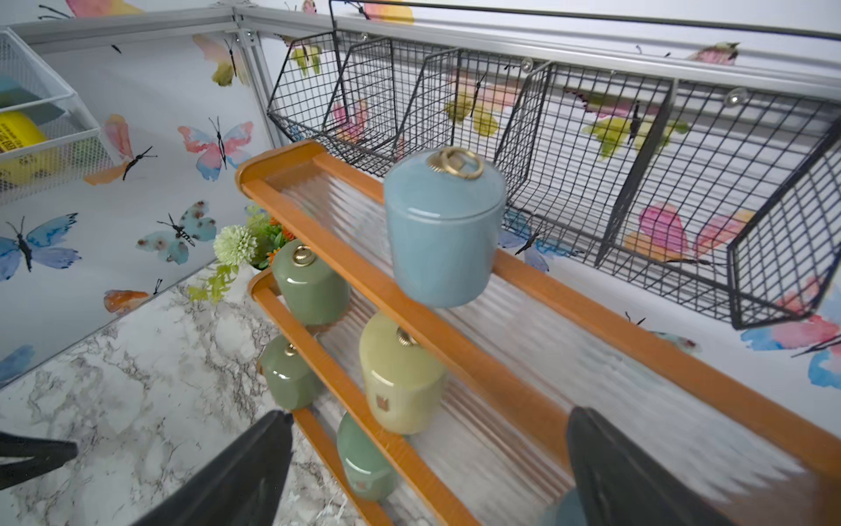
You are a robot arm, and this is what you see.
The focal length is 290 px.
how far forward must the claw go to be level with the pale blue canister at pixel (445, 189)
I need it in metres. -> Approximately 0.098 m.
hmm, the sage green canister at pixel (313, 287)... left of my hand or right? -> Left.
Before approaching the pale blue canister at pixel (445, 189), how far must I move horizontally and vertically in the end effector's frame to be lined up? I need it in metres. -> 0.007 m right, 0.049 m up.
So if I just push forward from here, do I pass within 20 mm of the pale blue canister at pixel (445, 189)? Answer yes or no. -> No.
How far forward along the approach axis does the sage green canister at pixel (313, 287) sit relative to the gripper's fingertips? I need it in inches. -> Approximately 8.0 in.
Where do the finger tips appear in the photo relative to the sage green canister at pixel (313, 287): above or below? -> Below.
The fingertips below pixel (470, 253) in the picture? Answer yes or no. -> Yes.
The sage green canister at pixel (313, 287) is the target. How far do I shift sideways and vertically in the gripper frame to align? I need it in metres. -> 0.121 m left, 0.074 m down.
